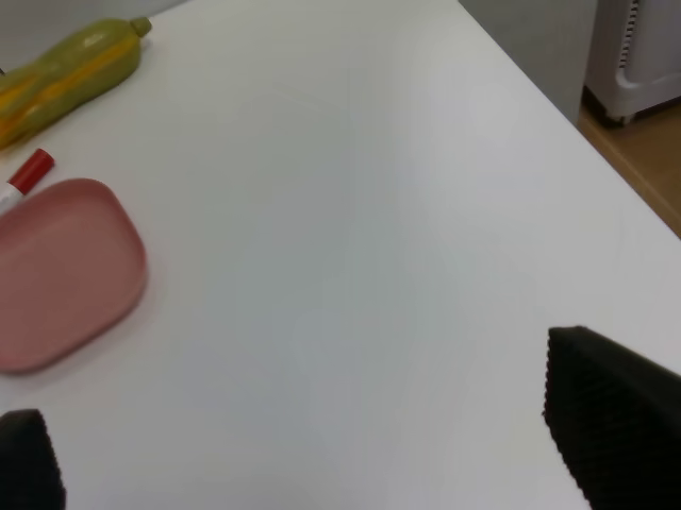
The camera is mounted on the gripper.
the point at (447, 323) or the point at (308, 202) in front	The point at (447, 323).
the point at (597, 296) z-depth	14 inches.
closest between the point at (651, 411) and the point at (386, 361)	The point at (651, 411).
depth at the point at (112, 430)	14 inches.
